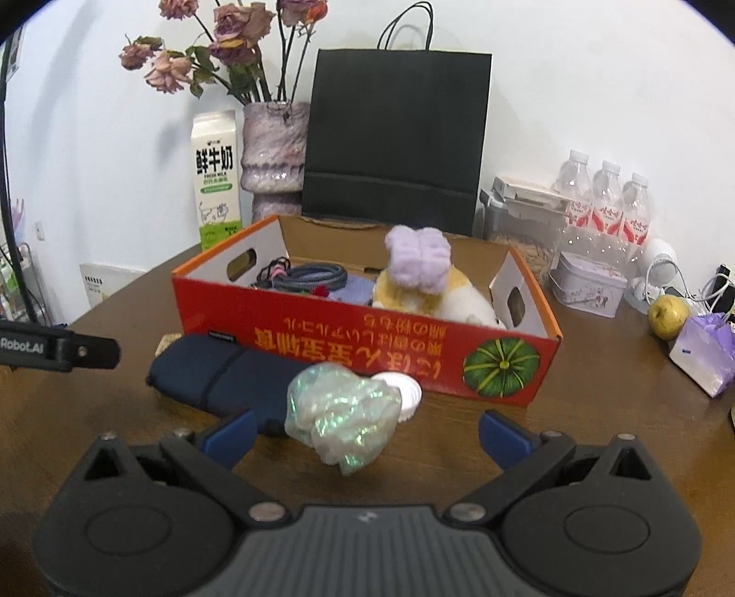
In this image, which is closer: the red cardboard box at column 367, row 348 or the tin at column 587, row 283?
The red cardboard box, by the look of it.
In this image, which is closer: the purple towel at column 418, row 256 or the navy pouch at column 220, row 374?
The navy pouch, by the look of it.
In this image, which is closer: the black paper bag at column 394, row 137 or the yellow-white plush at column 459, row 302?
The yellow-white plush, by the look of it.
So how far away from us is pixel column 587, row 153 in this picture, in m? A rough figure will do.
Somewhere near 0.42 metres.
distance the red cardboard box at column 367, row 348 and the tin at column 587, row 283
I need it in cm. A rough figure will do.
They're about 35 centimetres apart.
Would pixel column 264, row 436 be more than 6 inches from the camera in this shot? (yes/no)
Yes.
